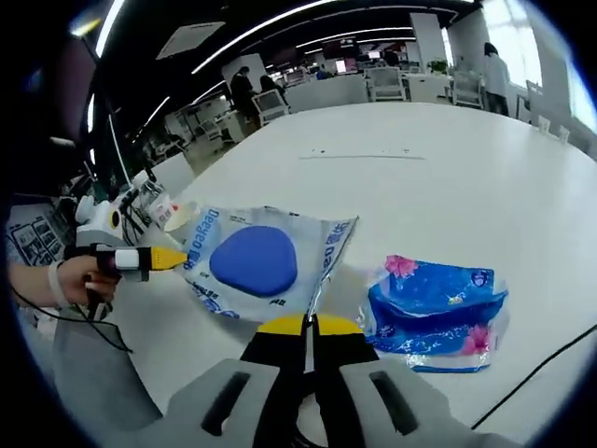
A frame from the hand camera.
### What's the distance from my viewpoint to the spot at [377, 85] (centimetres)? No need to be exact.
222

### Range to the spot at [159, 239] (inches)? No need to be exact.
16

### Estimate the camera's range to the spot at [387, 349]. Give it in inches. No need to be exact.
5

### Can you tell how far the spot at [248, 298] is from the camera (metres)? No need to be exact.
0.16

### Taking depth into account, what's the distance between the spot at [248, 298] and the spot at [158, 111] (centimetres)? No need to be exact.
609

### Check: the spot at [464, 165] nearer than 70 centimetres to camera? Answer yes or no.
yes

